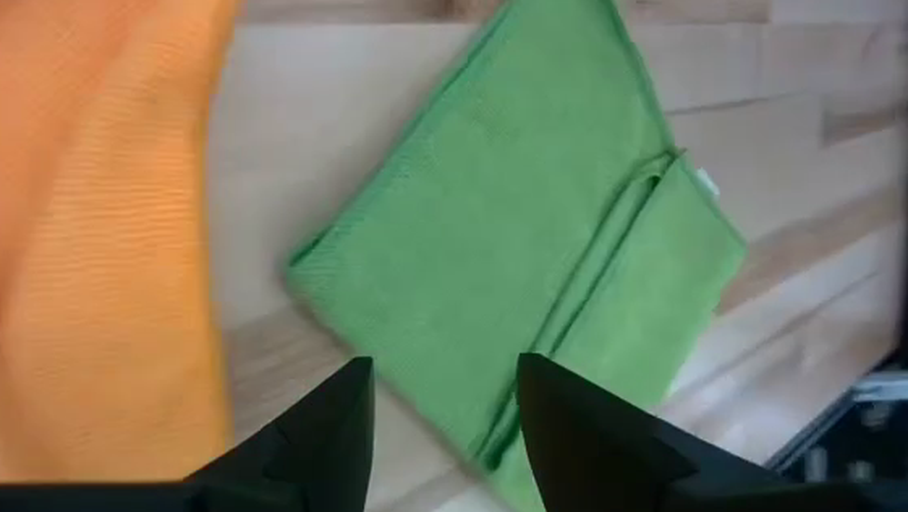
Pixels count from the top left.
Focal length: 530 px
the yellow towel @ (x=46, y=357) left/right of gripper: left
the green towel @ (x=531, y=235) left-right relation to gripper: right
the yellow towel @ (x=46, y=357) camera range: 126 mm
